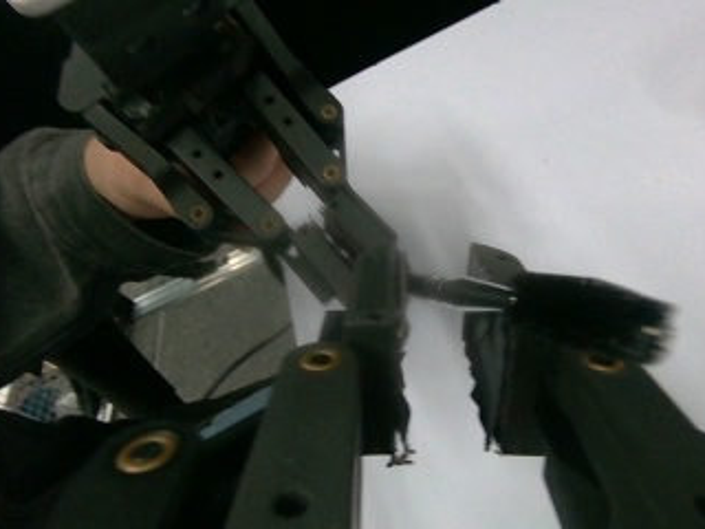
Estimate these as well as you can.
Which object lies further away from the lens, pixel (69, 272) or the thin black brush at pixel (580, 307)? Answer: pixel (69, 272)
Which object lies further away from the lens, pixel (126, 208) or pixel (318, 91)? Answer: pixel (126, 208)
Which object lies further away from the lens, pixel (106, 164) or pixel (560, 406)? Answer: pixel (106, 164)
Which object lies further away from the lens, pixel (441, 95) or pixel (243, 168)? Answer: pixel (441, 95)
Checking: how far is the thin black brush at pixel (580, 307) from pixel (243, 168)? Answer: 15.5cm
